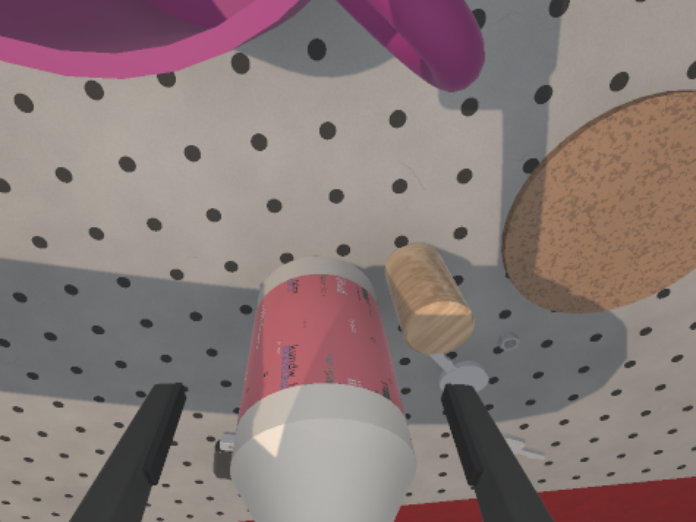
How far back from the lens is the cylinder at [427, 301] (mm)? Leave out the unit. 144
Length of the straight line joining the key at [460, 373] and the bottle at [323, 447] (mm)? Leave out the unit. 145
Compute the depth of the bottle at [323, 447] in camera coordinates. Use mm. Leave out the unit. 101
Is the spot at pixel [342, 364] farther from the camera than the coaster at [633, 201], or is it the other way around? coaster at [633, 201]
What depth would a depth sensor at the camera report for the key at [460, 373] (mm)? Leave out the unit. 225
